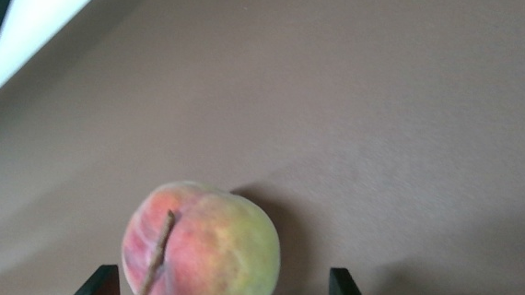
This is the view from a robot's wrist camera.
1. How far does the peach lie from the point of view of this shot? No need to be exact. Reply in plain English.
Roughly 15 cm from the viewpoint.
